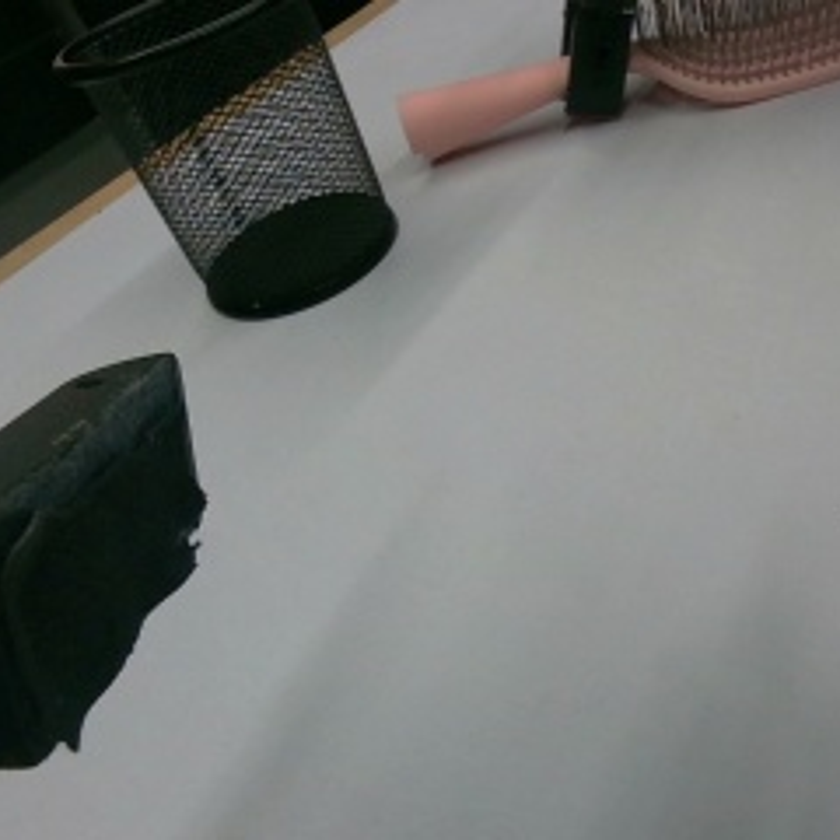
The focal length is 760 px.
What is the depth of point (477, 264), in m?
0.275
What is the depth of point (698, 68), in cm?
31.3
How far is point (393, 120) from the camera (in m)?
0.406
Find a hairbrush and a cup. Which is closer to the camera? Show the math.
Hairbrush: pixel (771, 40), depth ≈ 31.1 cm
Cup: pixel (239, 148), depth ≈ 25.3 cm
Depths: 25.3 < 31.1
Answer: cup
